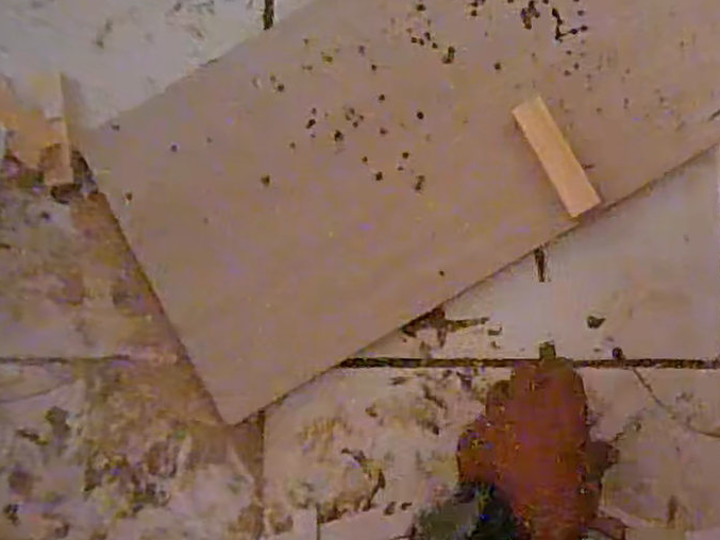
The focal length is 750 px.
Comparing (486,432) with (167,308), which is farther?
(167,308)

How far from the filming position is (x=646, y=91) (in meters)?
0.440

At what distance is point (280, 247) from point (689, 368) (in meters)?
0.269

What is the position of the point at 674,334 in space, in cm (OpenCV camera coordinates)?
(19.7, 4.1, 44.3)

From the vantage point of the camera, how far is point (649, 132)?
439 mm

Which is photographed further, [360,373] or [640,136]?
[360,373]

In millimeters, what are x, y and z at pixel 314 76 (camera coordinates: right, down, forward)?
(-26, -123, 484)

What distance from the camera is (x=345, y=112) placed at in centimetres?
47.6

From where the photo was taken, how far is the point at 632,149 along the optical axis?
1.446 feet

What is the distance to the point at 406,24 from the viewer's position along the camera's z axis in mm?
472

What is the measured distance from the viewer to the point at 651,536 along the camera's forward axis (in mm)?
433

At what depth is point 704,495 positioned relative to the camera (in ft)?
1.422

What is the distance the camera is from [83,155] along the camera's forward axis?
0.516 metres

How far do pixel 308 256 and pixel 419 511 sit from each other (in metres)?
0.175

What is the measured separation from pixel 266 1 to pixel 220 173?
4.72 inches

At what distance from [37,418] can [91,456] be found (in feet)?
0.150

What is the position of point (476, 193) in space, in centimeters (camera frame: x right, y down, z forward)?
(7.5, -4.8, 46.3)

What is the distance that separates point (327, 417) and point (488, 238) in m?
0.154

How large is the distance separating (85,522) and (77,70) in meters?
0.295

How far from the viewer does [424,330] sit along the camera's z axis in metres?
0.477

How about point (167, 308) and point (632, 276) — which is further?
point (167, 308)
